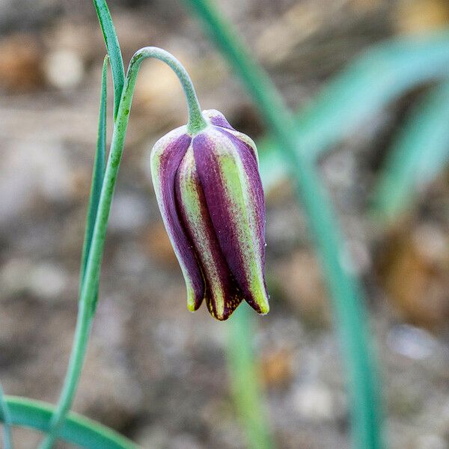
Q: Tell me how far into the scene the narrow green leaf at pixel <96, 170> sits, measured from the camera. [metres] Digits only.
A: 0.163
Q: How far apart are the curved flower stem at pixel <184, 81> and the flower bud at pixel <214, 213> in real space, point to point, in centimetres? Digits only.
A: 1.9
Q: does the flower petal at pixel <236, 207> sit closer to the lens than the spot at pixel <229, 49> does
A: yep
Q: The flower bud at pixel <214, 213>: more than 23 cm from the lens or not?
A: nope
